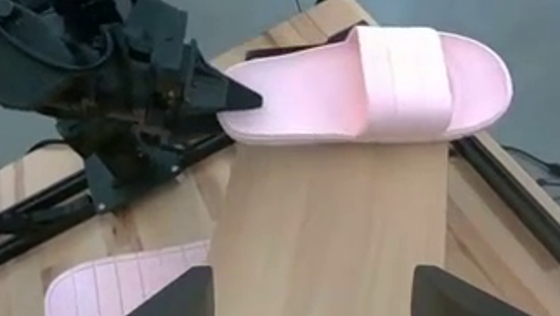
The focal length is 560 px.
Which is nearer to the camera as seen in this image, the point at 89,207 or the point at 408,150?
the point at 408,150

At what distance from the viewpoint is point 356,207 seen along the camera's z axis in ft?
1.577

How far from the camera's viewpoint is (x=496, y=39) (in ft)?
6.501

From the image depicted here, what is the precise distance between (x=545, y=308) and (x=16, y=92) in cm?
49.0

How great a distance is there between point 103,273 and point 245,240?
20.8cm

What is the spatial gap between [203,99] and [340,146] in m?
0.139

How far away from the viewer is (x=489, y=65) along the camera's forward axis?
49.8cm

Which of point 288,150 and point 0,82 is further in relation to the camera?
point 288,150

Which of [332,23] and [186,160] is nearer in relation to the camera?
[186,160]

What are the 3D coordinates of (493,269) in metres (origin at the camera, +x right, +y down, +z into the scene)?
(0.214, 0.113, 0.563)

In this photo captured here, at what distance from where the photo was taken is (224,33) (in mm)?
2286

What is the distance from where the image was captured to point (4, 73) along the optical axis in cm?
37.8

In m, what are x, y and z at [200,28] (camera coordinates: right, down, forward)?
(-0.334, -0.535, 2.363)

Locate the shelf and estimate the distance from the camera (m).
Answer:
(316,308), 0.431 m

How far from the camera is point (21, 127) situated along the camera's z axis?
238.7 centimetres

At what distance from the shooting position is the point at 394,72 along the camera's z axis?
18.99 inches

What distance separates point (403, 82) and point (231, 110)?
0.481 ft

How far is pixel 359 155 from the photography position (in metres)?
0.515
